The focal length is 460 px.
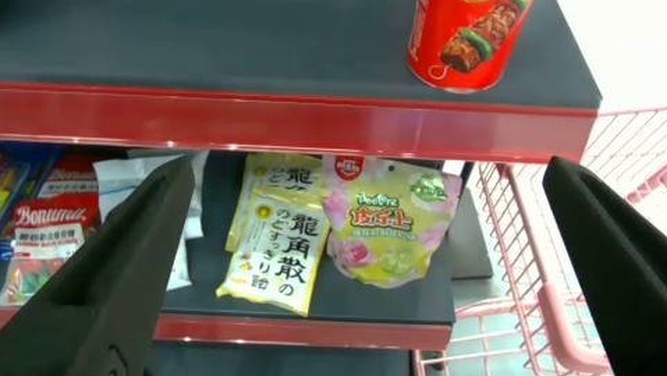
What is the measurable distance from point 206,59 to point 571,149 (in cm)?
25.8

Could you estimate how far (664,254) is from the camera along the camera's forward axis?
8.9 centimetres

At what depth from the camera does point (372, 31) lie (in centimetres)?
33.6

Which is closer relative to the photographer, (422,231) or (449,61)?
(449,61)

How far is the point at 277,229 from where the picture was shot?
0.679 metres

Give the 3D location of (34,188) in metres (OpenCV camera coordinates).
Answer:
(-0.478, 0.001, 0.723)

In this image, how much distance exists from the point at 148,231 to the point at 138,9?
12.39 inches

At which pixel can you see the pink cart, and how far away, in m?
(563, 333), 0.412 m

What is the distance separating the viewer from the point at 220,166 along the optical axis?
2.520 feet

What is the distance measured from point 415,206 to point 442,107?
268 millimetres

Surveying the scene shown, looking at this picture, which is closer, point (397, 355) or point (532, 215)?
point (532, 215)

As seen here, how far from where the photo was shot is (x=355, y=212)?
58.1cm

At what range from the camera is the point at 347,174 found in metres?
0.565

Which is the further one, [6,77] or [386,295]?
[386,295]

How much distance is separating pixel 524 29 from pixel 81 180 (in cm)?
66.8

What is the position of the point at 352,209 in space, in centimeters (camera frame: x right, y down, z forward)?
(2.3, 2.8, 58.0)

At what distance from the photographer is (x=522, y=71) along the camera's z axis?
31.0 centimetres

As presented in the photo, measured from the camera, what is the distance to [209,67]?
305 millimetres
